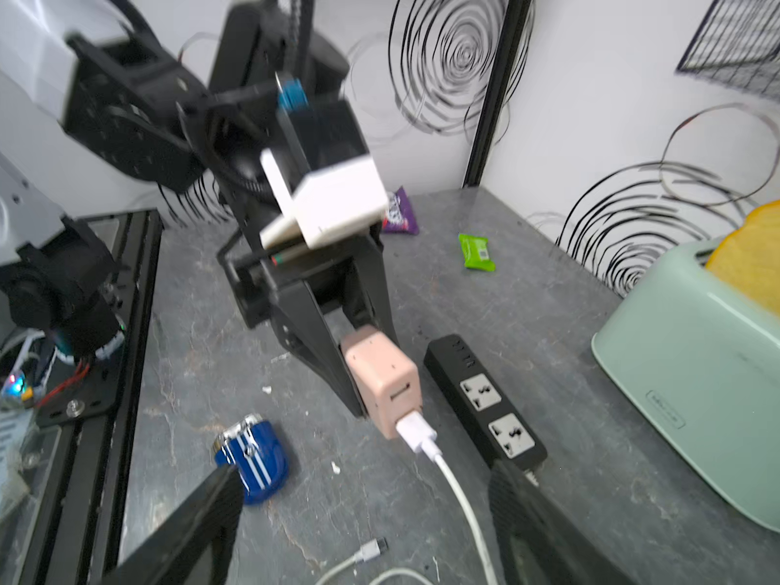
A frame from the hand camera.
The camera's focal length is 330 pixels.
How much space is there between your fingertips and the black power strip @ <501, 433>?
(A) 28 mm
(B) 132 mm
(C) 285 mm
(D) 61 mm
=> (C)
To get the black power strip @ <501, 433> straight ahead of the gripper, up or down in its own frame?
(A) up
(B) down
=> (B)
